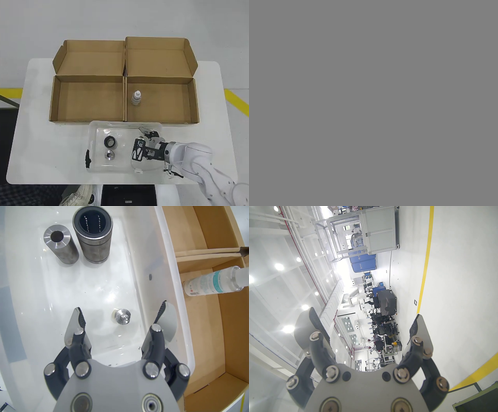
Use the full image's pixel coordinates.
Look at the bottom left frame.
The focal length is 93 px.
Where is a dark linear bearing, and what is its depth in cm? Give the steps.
Pixel: (93, 235)
Edges: (75, 234), (111, 234)
Span in the image = 111 - 75 = 36 px
Real span: about 4.6 cm
Distance = focal length * real span / span in the image = 93 * 4.6 / 36 = 11.9 cm
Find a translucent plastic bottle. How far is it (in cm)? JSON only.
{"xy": [214, 283], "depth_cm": 14.4}
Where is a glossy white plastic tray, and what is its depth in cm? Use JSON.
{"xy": [169, 264], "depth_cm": 10.3}
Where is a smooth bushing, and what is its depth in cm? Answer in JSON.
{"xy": [61, 243], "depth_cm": 12.7}
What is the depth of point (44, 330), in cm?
16.7
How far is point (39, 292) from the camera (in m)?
0.17
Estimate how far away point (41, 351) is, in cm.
16.5
